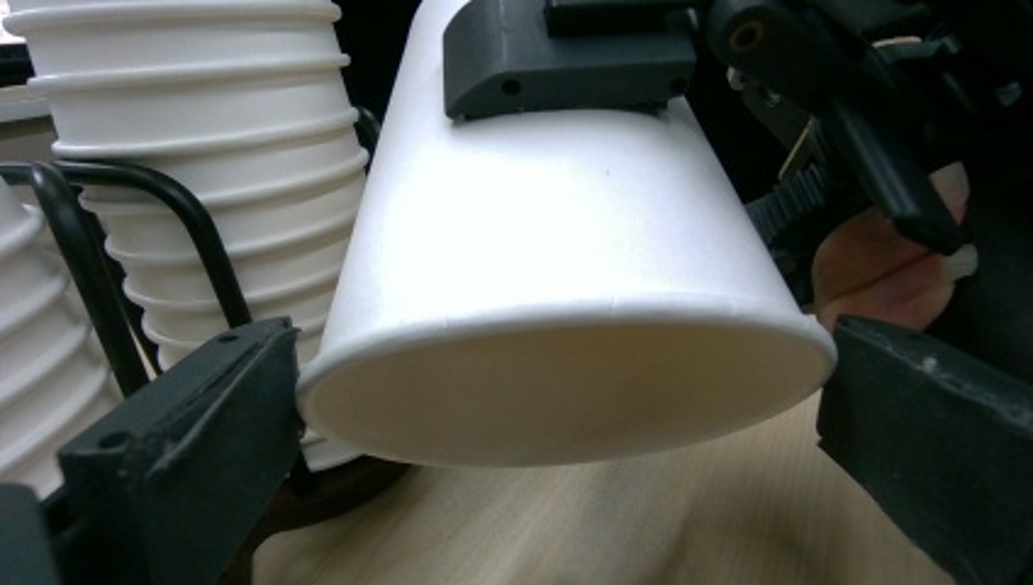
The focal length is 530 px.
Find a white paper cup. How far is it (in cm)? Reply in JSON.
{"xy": [174, 108], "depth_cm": 13.1}
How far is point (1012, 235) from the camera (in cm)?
10.0
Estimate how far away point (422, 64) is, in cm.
9.7
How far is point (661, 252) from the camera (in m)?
0.06
